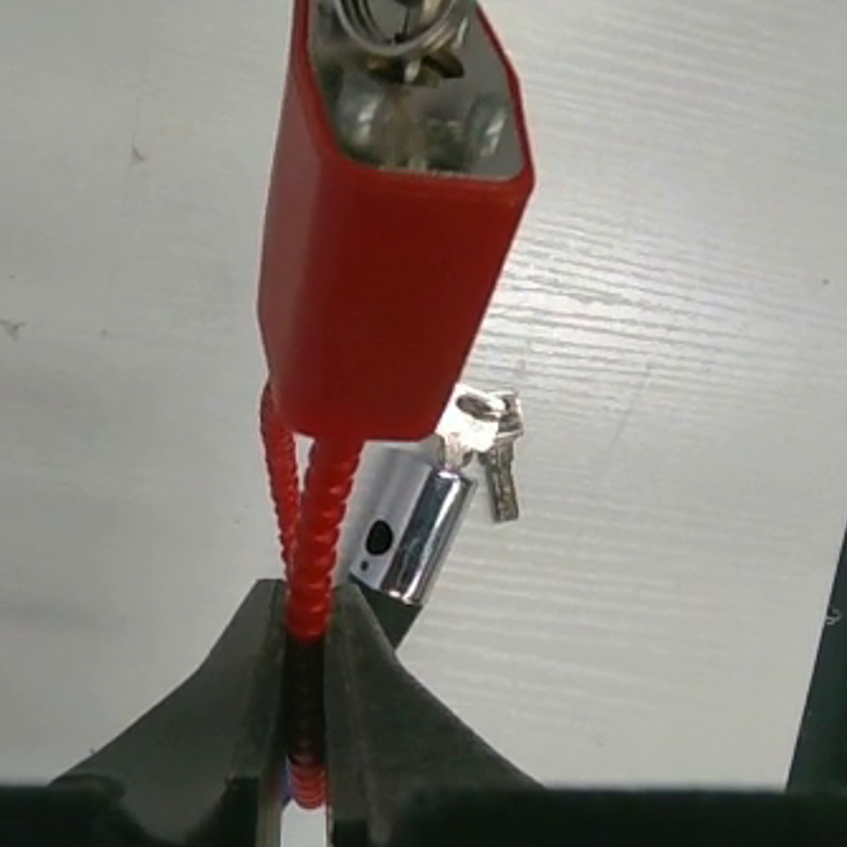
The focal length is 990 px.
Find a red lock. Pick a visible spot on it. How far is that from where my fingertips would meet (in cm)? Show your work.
Where the fingertips would meet: at (301, 599), depth ≈ 14.9 cm
Red lock: at (403, 173), depth ≈ 7.2 cm
Ahead = object depth - fingertip depth = 7.2 - 14.9 = -7.7 cm
Right of the fingertips ≈ 0.9 cm
Down from the fingertips ≈ -4.1 cm
Straight-line distance = √(ahead² + right² + down²) = √((-7.7)² + 0.9² + (-4.1)²) = 8.8 cm
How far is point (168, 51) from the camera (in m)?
0.278
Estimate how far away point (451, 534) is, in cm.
28.2
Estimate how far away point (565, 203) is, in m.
0.292
